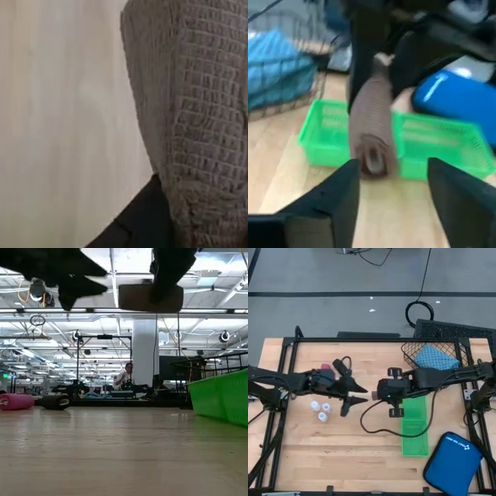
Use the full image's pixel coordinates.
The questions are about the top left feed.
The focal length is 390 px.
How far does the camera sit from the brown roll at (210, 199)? The camera is 0.07 meters from the brown roll at (210, 199).
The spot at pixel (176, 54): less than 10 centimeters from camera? yes
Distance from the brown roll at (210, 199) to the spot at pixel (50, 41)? 0.23 meters or so.
